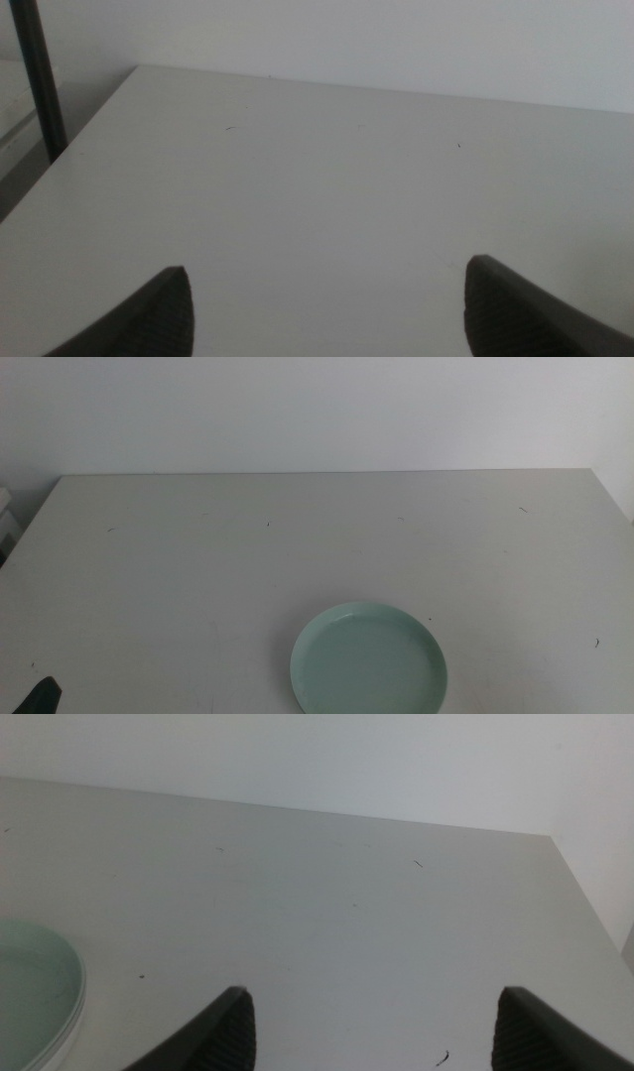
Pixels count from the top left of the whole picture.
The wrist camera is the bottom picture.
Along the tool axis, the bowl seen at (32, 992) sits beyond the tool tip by 7 inches.
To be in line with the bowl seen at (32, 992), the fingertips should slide 8 inches to the left.
